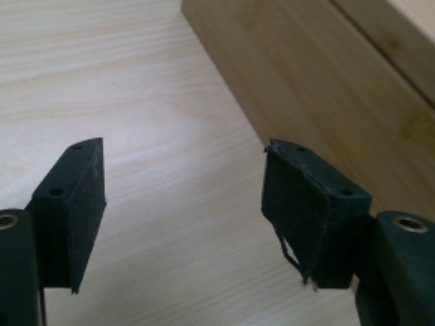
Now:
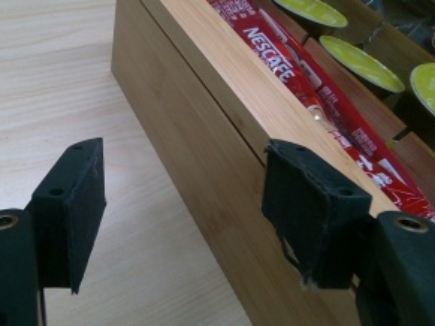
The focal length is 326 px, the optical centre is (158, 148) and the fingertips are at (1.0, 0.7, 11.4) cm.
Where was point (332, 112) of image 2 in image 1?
out of view
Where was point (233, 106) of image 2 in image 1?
[386, 24]
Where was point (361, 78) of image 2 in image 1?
out of view
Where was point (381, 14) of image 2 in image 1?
out of view
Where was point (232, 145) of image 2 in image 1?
[371, 77]
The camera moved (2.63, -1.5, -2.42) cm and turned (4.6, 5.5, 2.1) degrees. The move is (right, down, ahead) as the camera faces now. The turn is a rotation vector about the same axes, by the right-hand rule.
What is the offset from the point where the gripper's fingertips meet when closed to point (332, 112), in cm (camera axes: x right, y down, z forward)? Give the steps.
Match in image 1: out of view, so can't triangulate
Depth by eye ≈ 15.4 cm
Right of the camera = (x - centre x) × depth / focal length = (332 - 158) × 15.4 / 326 = 8.2 cm
Down from the camera = (y - centre y) × depth / focal length = (112 - 148) × 15.4 / 326 = -1.7 cm
Offset = (right, down, depth) - fingertips = (8.2, -1.7, 15.4) - (1.0, 0.7, 11.4) = (7.2, -2.4, 4.0) cm
Between the fingers? no
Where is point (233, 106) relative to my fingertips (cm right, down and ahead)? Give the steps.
Match in image 1: (386, 24)
Lens distortion: small
Without the rotation = (386, 24) rotated by (-4.6, -5.5, -2.1) degrees = (333, 52)
Parallax in x = 333 - 233 = 100 px
Pixels from centre = 333 - 158 = 175 px
Depth = (focal length × move right - pixels from centre × move ahead) / parallax = (326 × 2.63 - 175 × (-2.42)) / 100 = (857.38 - (-423.5)) / 100 = 1280.88 / 100 = 12.8 cm
Right of the camera = (x - centre x) × depth / focal length = (233 - 158) × 12.8 / 326 = 2.9 cm
Down from the camera = (y - centre y) × depth / focal length = (106 - 148) × 12.8 / 326 = -1.6 cm
Offset = (right, down, depth) - fingertips = (2.9, -1.6, 12.8) - (1.0, 0.7, 11.4) = (1.9, -2.3, 1.4) cm
Between the fingers? no
